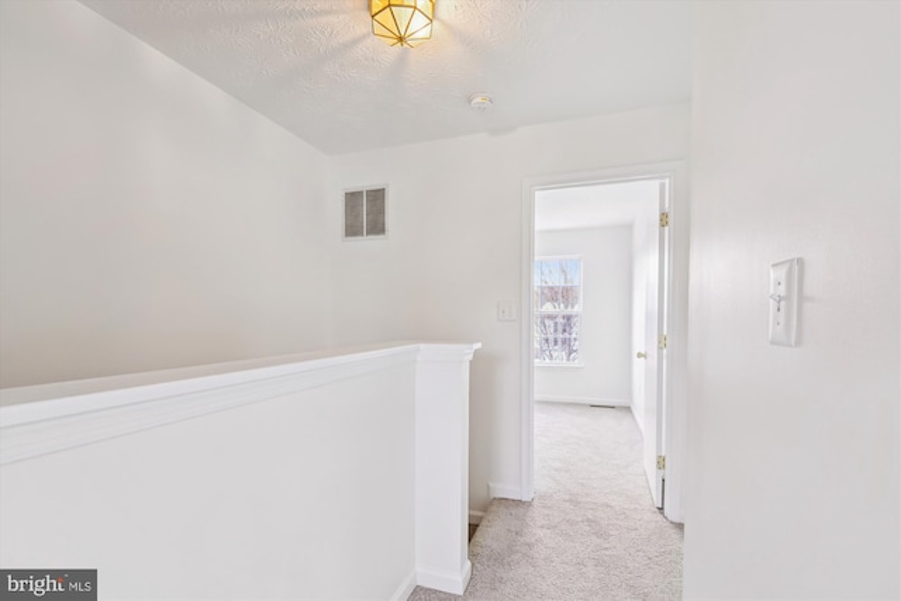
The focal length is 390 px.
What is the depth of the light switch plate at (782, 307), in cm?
53.8
